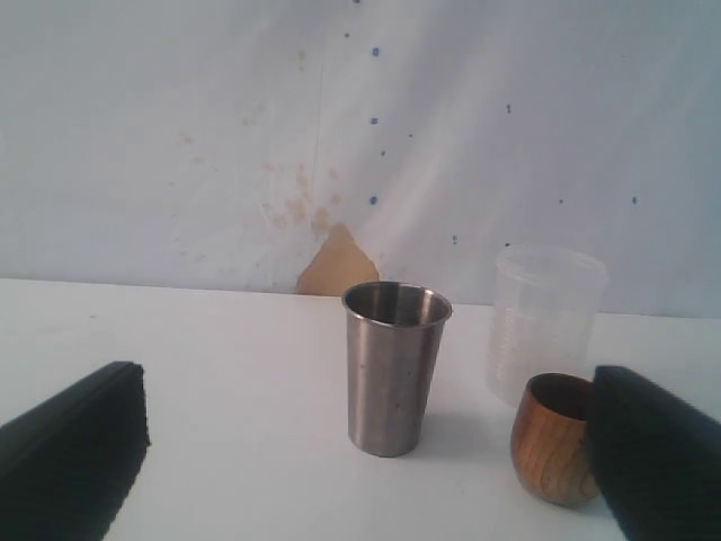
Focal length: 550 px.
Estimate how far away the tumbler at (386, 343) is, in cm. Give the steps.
Real span ≈ 14.0 cm
Opposite edges: (359, 448), (402, 283)
Span in the image = sqrt((402 - 359)^2 + (448 - 283)^2) = 171 px
Distance from the camera = focal length * real span / span in the image = 550 * 14.0 / 171 = 45.0 cm
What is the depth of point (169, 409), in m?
0.489
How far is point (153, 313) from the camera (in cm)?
66.9
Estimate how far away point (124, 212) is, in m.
0.722
